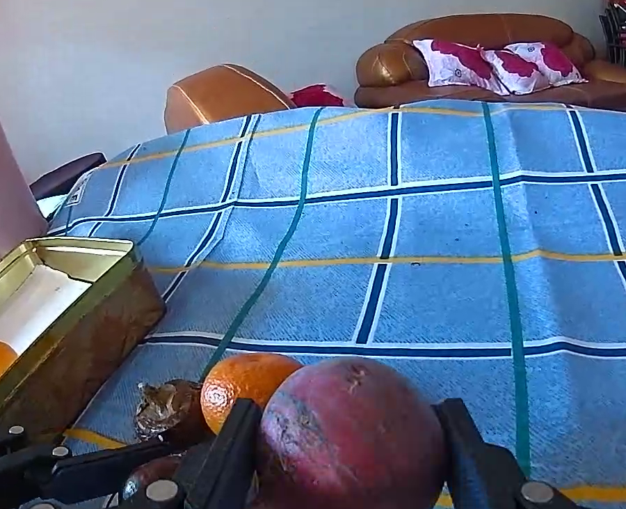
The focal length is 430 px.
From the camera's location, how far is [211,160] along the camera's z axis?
413mm

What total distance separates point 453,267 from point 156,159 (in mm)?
344

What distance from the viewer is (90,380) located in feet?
0.729

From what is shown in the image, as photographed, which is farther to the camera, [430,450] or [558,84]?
[558,84]

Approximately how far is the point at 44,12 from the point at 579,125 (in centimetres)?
265.3

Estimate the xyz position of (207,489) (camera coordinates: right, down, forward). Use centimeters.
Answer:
(-2.2, 4.6, 7.5)

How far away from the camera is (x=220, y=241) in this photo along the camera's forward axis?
1.128 ft

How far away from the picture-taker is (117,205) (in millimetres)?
438

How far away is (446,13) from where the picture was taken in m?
2.596

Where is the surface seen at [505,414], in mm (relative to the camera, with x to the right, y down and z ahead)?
(79, 65, 154)

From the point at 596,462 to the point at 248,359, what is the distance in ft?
0.475

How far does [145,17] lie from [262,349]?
249.7cm

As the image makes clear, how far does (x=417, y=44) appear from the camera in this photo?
2.299 meters

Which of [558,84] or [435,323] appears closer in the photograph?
[435,323]

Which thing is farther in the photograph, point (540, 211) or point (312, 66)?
point (312, 66)

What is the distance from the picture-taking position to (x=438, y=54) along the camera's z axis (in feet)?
7.112

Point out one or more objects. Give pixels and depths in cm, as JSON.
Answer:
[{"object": "blue cloth", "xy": [548, 271], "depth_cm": 22.0}, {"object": "red pomegranate", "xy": [350, 456], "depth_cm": 8.3}]

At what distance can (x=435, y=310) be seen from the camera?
22.0 centimetres
